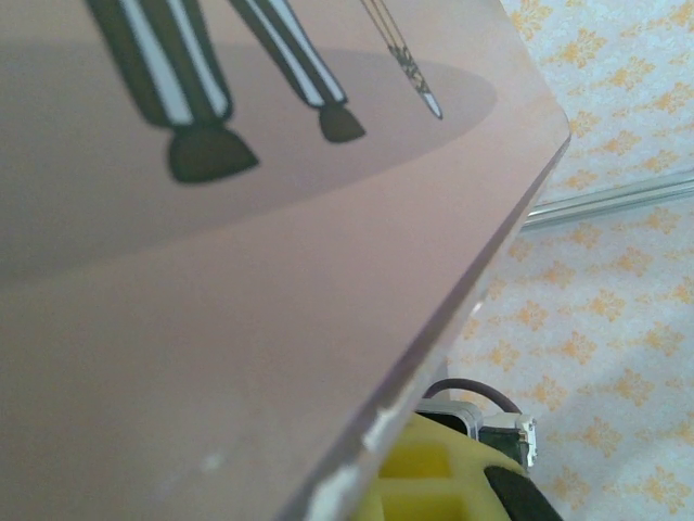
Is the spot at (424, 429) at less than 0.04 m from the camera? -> no
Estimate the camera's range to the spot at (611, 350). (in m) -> 0.710 m.
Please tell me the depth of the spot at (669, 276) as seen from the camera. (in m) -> Looks like 0.721 m.
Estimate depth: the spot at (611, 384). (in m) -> 0.689 m or so.
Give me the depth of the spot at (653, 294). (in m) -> The camera is 0.719 m from the spot at (653, 294).
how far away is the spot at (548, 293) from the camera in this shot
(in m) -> The depth is 0.795 m.
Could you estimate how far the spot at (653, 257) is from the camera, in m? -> It's roughly 0.744 m from the lens.
